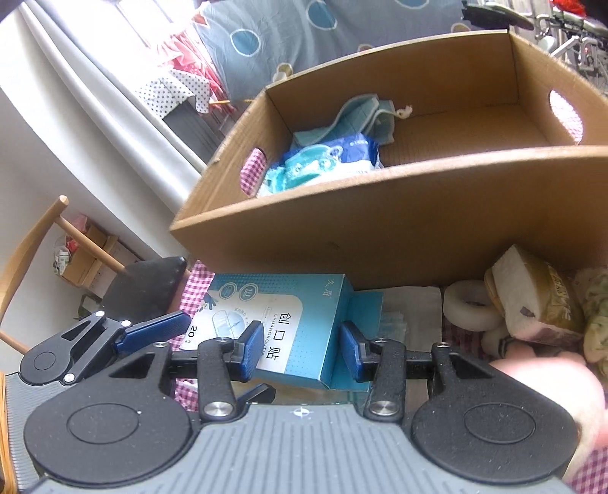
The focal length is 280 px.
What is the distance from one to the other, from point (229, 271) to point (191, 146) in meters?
1.294

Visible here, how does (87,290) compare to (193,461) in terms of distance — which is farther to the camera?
(87,290)

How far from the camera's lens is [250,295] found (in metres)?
0.180

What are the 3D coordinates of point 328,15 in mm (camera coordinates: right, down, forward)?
(143, -1309, 1102)

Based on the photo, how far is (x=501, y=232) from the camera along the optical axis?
135 mm

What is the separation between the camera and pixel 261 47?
1371mm

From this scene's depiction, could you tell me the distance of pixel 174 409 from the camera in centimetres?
6.0

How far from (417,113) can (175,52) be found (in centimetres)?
191.5

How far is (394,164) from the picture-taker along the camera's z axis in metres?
0.298

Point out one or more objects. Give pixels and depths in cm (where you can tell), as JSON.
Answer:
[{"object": "cardboard box", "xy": [399, 220], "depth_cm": 14.9}, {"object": "teal cloth", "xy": [353, 118], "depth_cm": 32.3}, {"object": "blue packet", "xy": [327, 160], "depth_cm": 29.0}, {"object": "white tape roll", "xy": [469, 304], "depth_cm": 15.6}, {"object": "wooden chair", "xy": [30, 247]}]

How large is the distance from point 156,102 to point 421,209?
140.3 cm

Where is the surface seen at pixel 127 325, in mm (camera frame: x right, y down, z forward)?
(-115, 44, 159)

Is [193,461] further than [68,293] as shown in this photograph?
No

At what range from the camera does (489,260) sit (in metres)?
0.156

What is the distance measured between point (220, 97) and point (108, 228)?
1253mm

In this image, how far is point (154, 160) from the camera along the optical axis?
95.3 cm

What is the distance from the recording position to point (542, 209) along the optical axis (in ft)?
0.367

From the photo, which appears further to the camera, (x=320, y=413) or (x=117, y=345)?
(x=117, y=345)
